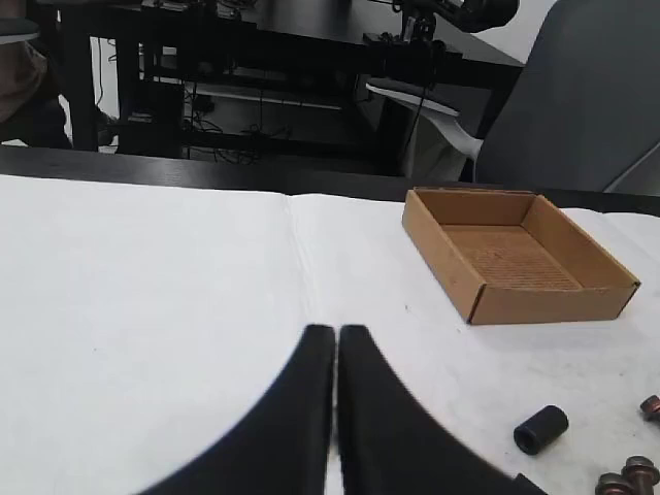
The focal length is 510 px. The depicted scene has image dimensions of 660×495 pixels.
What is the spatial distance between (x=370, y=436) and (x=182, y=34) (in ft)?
4.11

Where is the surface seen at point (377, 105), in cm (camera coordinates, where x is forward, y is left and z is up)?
(265.0, -24.5, 62.3)

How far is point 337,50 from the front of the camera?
4.177ft

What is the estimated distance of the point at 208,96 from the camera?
2835 millimetres

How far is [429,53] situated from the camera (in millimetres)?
1302

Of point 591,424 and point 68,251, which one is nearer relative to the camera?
point 591,424

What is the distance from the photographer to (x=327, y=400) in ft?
0.30

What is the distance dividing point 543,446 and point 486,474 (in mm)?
283

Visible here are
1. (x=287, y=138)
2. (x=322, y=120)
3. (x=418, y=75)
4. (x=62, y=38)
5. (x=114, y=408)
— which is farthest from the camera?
(x=322, y=120)

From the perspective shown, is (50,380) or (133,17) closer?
(50,380)

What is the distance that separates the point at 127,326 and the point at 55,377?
0.05m

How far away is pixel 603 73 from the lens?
3.309 feet

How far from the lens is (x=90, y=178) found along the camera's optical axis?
49.4 cm

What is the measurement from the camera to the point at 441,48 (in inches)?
52.20

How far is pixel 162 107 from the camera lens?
1665 millimetres

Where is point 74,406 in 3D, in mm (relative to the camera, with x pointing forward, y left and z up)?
(284, 141, -100)

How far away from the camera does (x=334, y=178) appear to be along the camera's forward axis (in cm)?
59.0

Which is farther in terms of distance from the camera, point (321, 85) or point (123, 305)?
point (321, 85)

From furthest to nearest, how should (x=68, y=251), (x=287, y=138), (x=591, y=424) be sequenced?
1. (x=287, y=138)
2. (x=68, y=251)
3. (x=591, y=424)

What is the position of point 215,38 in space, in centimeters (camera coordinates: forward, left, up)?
(120.0, 27.1, 43.8)

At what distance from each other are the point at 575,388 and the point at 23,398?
35.3cm

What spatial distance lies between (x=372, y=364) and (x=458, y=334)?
1.036 ft

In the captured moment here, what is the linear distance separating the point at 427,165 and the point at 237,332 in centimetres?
175.9
